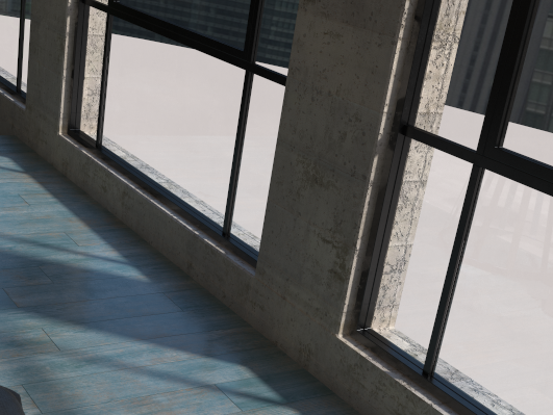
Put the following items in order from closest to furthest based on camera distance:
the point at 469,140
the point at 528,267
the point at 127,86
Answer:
the point at 528,267 < the point at 469,140 < the point at 127,86

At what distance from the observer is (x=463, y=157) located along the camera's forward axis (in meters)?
2.38

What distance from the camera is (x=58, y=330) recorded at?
2.86m

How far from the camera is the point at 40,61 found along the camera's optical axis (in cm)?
460

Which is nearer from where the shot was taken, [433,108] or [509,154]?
[509,154]

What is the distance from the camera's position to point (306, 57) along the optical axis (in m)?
2.80

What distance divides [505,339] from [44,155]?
9.71ft

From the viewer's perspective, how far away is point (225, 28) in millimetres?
3305

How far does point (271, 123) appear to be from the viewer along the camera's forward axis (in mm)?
3096

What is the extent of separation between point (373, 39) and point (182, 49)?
1.19 meters

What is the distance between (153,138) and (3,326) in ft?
3.99

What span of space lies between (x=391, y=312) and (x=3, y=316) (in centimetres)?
122

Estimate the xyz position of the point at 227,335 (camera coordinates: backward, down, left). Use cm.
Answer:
(-302, 42, 16)

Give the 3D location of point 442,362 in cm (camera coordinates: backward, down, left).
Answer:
(-248, 42, -45)

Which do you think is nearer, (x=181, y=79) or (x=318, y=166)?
(x=318, y=166)

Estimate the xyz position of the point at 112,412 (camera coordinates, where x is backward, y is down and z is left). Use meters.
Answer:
(-2.45, 0.55, 0.44)

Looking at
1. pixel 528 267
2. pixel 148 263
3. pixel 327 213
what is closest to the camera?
pixel 528 267

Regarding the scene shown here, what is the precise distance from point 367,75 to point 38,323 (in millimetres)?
1274

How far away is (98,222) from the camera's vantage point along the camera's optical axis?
3866 millimetres

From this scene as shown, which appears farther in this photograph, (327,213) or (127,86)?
(127,86)

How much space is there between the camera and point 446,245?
2455 millimetres

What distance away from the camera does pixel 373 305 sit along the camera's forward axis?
8.87 feet

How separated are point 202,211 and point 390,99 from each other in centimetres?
117
